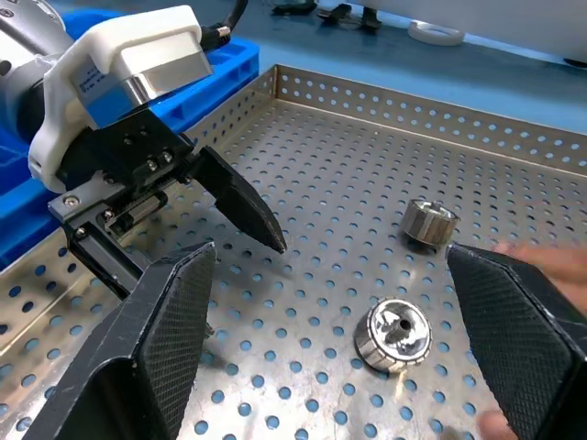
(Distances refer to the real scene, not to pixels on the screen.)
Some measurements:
So how far is point [232, 282] from point [90, 383]?
=> Approx. 176mm
Taking depth into account, what's the distance between point [425, 395] and point [322, 17]?
=> Approx. 694mm
Give the depth of point [315, 382] relative to the camera.
=> Approx. 189mm
If you stretched a string from point [286, 258] straight to point [315, 382], how long would it be?
=> Approx. 85mm
Do you think point [286, 258] or point [425, 395] is closer to the camera?
=> Point [425, 395]
At what distance from the camera does point [232, 282] appear?
=> Approx. 230mm
